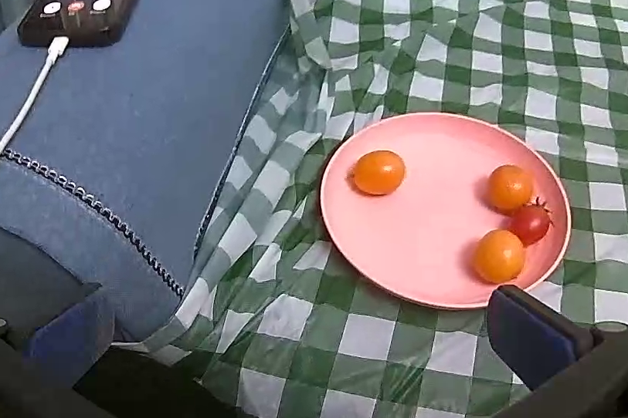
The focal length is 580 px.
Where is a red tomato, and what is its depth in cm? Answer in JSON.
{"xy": [531, 221], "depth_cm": 41.1}
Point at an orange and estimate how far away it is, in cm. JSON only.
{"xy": [501, 253], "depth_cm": 38.2}
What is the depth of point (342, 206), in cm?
44.2
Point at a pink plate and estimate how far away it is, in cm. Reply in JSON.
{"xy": [411, 242], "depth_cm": 42.7}
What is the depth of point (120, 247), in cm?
29.7
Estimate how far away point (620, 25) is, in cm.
62.8
